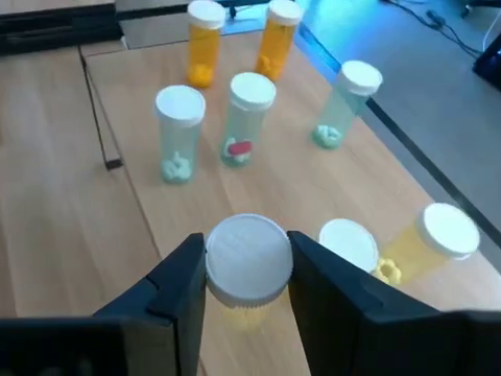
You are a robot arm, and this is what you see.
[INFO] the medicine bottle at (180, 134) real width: 2.2 centimeters
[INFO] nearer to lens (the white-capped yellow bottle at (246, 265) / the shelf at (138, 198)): the white-capped yellow bottle
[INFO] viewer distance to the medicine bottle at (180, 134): 18.4 centimeters
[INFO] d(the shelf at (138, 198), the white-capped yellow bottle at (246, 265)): 13.3 centimeters
